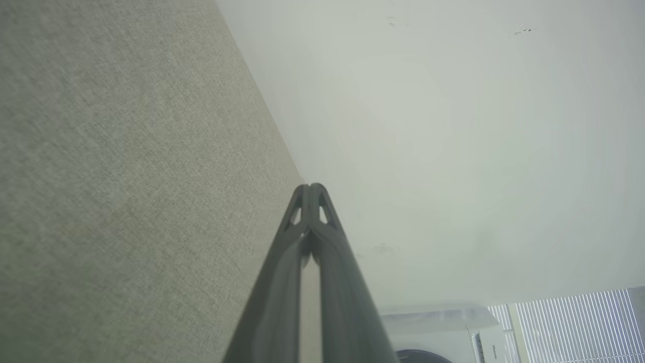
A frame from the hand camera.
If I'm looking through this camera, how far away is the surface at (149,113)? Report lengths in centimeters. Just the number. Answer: 16.6
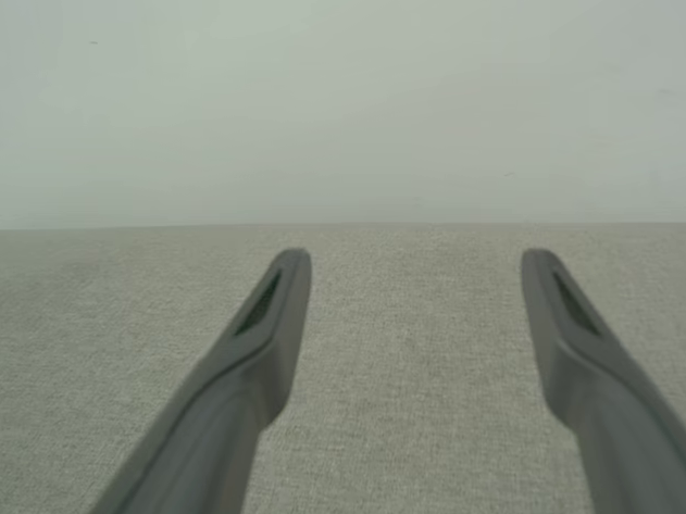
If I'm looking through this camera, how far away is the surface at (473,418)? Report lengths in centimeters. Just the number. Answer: 25.6
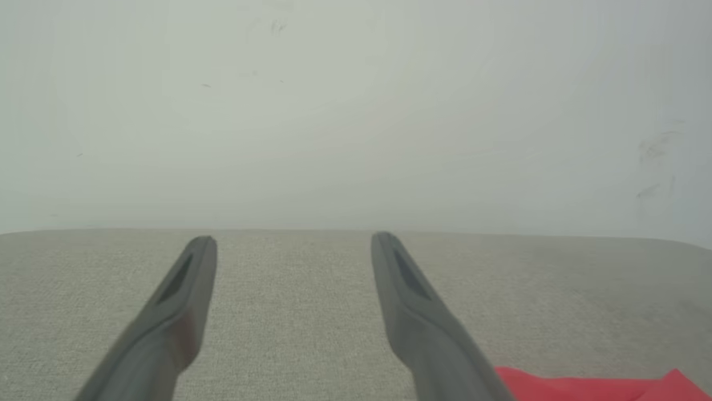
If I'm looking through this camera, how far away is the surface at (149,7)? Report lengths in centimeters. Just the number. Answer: 54.5
